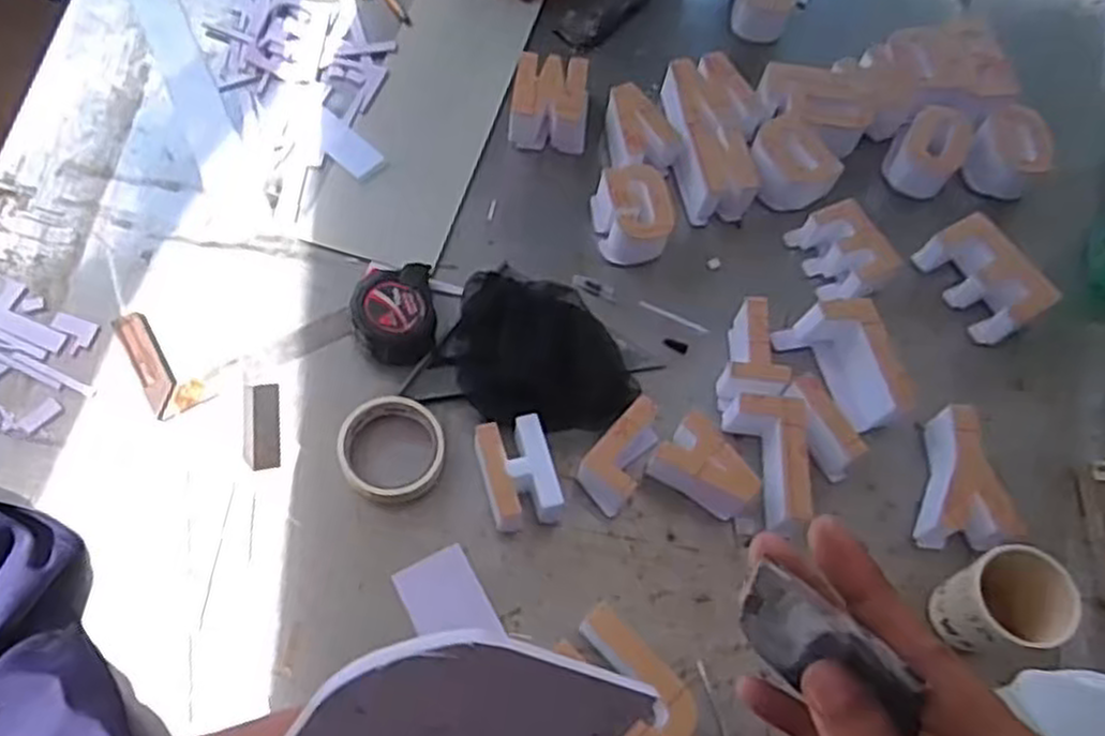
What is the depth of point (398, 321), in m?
0.75
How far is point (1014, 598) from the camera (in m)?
0.62
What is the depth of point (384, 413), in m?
0.71
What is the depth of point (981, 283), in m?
0.77
